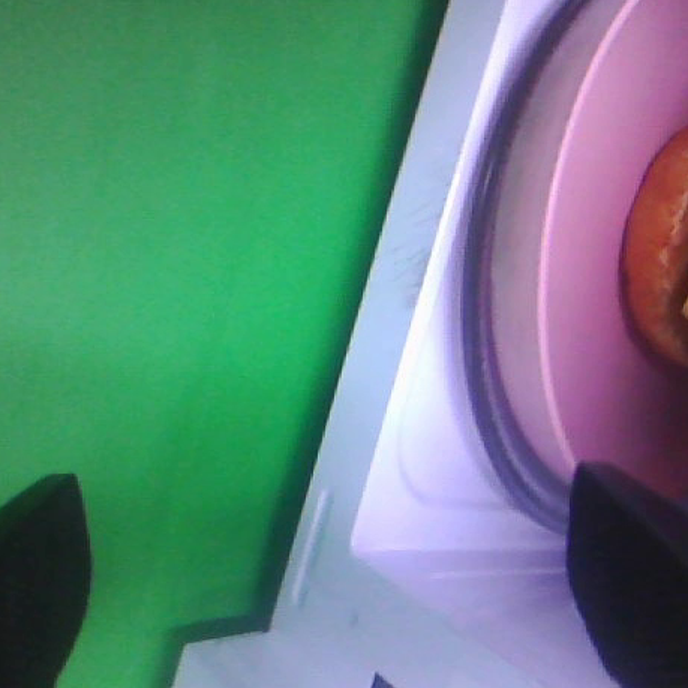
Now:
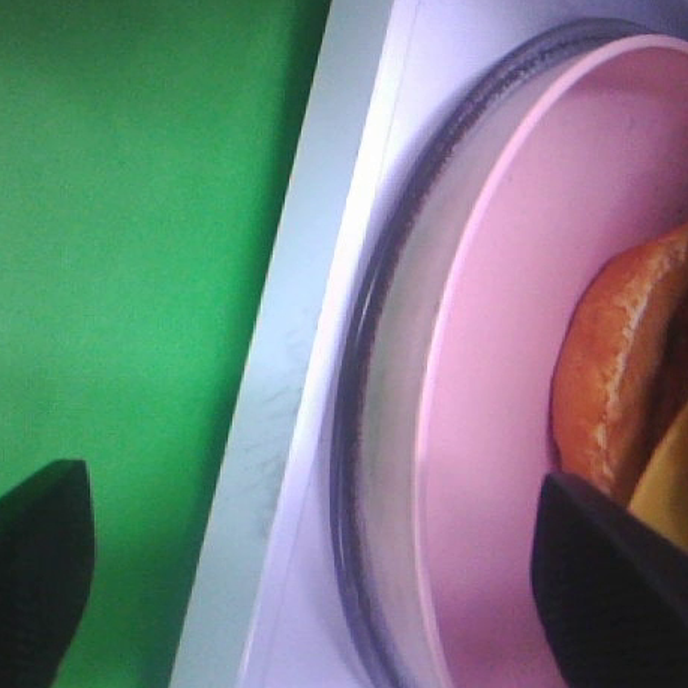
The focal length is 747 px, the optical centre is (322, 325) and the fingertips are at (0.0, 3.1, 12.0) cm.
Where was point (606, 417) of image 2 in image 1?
[670, 242]
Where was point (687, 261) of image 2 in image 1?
out of view
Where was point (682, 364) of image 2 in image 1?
out of view
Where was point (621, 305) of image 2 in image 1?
out of view
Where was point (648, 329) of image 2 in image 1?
out of view
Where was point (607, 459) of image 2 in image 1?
[668, 275]
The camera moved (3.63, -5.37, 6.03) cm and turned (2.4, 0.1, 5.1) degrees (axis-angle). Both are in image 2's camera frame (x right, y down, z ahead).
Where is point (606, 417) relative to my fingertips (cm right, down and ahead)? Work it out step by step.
In image 1: (670, 242)
Lens distortion: small
Corrected for the turn = (670, 242) rotated by (-2.4, -0.1, -5.1) degrees = (659, 243)
Shift in y = 243 - 417 = -174 px
Pixels from centre = 243 - 325 = -82 px
Depth = (focal length · move down - pixels from centre · move ahead) / shift = (747 · (-5.37) - (-82) · 6.03) / (-174) = (-4011.39 - (-494.46)) / (-174) = -3516.93 / (-174) = 20.2 cm
Right of the camera = (x - centre x) · depth / focal length = (606 - 322) · 20.2 / 747 = 7.7 cm
Down from the camera = (y - centre y) · depth / focal length = (417 - 325) · 20.2 / 747 = 2.5 cm
Offset = (right, down, depth) - fingertips = (7.7, 2.5, 20.2) - (0.0, 3.1, 12.0) = (7.7, -0.6, 8.2) cm
Between the fingers? no
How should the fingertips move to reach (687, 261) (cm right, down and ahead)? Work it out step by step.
In image 1: out of view, so can't triangulate
Depth by eye ≈ 20.9 cm
Right of the camera = (x - centre x) · depth / focal length = (687 - 322) · 20.9 / 747 = 10.2 cm
Down from the camera = (y - centre y) · depth / focal length = (261 - 325) · 20.9 / 747 = -1.8 cm
Offset = (right, down, depth) - fingertips = (10.2, -1.8, 20.9) - (0.0, 3.1, 12.0) = (10.2, -4.9, 8.9) cm
Between the fingers? no
